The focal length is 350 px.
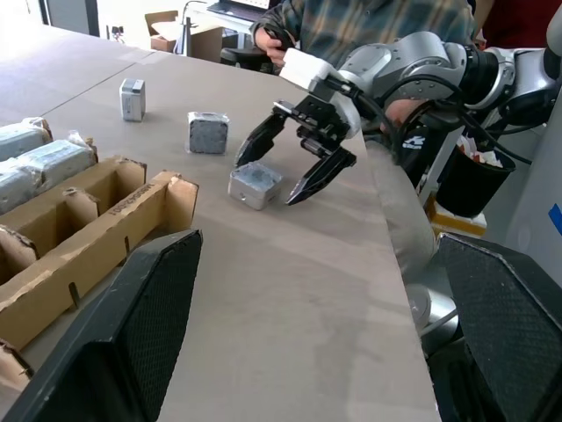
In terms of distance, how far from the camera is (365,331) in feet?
0.790

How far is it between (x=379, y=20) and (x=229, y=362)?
0.928 metres

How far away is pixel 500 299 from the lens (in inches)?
2.86

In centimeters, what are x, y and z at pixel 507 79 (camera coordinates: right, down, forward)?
(23.1, -13.8, 34.9)

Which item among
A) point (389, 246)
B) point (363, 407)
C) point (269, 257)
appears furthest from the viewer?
point (389, 246)

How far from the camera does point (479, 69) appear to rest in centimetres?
34.5

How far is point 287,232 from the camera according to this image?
1.010 ft

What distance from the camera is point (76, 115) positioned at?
0.395 metres

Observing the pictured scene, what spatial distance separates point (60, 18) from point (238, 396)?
4.432 ft

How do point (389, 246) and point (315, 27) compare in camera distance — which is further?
point (315, 27)

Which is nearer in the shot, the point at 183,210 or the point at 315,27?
the point at 183,210

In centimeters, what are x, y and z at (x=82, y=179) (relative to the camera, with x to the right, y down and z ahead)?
(-14.6, -2.5, 25.0)

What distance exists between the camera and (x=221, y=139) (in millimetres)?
379

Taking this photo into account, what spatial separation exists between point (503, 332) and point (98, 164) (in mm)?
279

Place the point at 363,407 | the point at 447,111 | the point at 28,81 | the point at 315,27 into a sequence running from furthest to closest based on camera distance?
1. the point at 315,27
2. the point at 28,81
3. the point at 447,111
4. the point at 363,407

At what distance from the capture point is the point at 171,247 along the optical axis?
81 mm

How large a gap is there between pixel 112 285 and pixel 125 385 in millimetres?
19

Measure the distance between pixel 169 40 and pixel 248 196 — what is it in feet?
3.587

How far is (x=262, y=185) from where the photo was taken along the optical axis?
318 mm

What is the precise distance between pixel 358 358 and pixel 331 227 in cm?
13.2

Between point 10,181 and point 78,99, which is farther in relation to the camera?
point 78,99

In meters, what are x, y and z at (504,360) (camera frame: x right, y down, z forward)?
(0.047, 0.031, 0.072)

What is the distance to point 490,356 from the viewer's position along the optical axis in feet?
0.252
